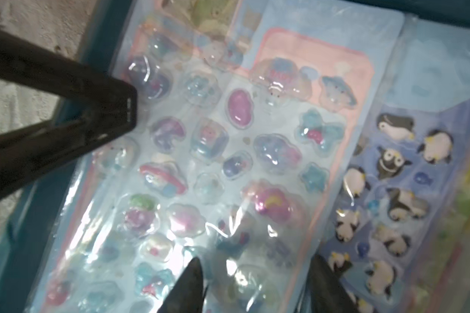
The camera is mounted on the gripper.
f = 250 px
Q: Tell me if the penguin sheet near x=396, y=178 is further right than the fingers.
Options: Yes | No
A: Yes
Q: The penguin sheet near x=396, y=178: how far in front of the fingers, along the direction the hand points?
Options: 2.4 cm | 1.4 cm
A: 1.4 cm
